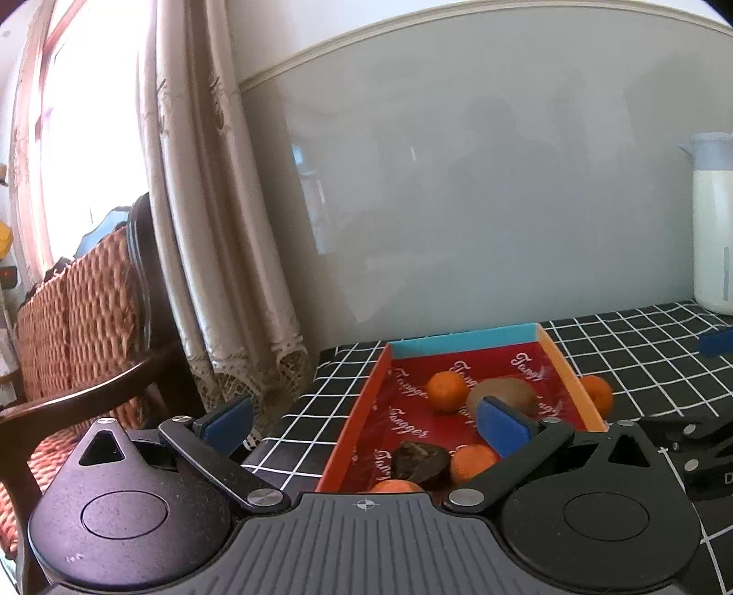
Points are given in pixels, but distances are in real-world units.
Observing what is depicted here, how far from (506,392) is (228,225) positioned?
51.6 cm

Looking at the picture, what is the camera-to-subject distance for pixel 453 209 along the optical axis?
0.508 meters

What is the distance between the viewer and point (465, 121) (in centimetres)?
45.9

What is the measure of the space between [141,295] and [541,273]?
2.441 ft

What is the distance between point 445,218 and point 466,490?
0.502m

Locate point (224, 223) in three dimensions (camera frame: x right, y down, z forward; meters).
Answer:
(-0.248, -0.161, 0.547)

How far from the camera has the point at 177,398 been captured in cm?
58.1

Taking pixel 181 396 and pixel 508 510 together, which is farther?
pixel 181 396

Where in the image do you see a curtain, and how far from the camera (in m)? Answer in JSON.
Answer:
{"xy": [220, 228], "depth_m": 0.539}

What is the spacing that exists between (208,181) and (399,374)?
17.66 inches

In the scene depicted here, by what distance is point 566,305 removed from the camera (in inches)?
19.08

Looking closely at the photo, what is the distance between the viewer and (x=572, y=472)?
62 mm

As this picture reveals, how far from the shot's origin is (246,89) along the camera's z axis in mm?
552

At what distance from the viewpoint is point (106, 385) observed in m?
0.426

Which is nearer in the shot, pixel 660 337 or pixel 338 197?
pixel 660 337

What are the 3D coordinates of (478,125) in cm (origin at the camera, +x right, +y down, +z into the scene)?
(17.5, -29.7, 45.5)

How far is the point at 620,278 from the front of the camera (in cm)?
44.0

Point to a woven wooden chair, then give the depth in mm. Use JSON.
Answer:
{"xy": [82, 298], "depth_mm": 679}

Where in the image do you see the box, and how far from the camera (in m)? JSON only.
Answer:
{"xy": [463, 336], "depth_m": 0.358}

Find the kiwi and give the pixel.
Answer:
(504, 393)

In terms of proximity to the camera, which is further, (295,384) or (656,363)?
(295,384)
